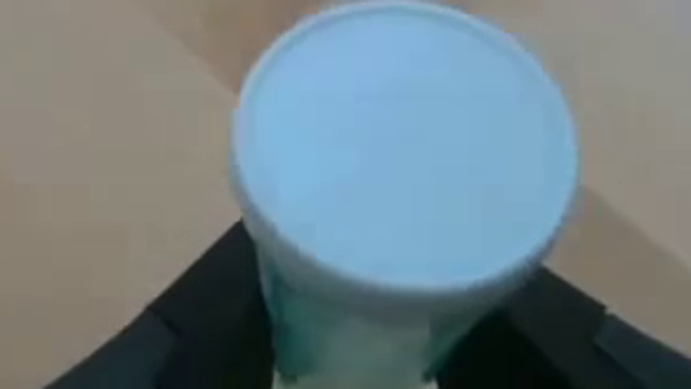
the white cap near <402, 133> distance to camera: 5.7 cm
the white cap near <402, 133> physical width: 2.6 cm
